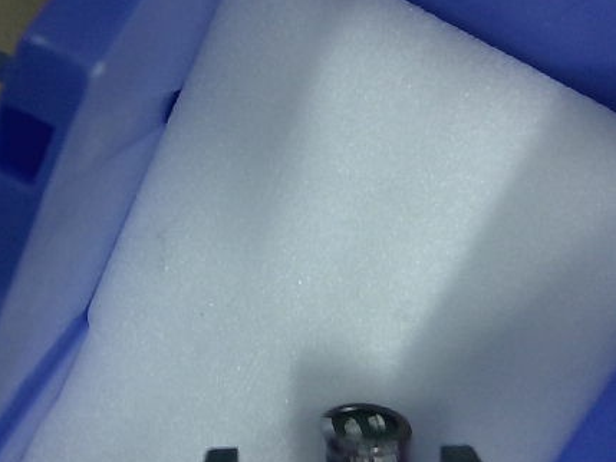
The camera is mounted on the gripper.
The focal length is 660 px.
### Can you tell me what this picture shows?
A close view down into a blue bin lined with a white foam-like sheet, with a shiny dark round-topped object at the bottom edge between two blurry dark tips that are probably the gripper's.

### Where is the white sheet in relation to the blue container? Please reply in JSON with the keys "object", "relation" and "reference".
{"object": "white sheet", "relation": "in", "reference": "blue container"}

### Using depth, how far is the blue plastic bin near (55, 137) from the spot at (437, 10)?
13.4 centimetres

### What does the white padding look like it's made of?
Soft white foam

